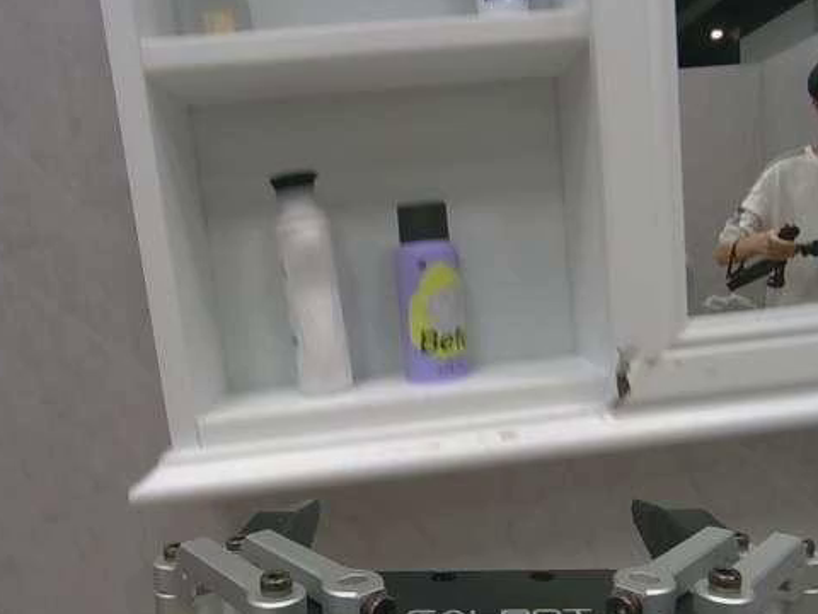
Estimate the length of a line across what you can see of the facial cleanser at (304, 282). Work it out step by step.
Real size ≈ 3.5 cm
Edges: (285, 286), (337, 278)
Size in the image = √((337 - 285)² + (286 - 278)²) = 53 px
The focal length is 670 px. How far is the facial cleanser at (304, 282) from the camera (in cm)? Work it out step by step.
Depth = focal length · real size / size in the image = 670 · 3.5 / 53 = 44.2 cm
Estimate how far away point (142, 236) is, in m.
0.395
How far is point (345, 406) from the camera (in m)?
0.418
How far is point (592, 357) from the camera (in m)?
0.469
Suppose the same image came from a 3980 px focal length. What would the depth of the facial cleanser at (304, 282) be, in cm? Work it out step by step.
Depth = focal length · real size / size in the image = 3980 · 3.5 / 53 = 262.8 cm
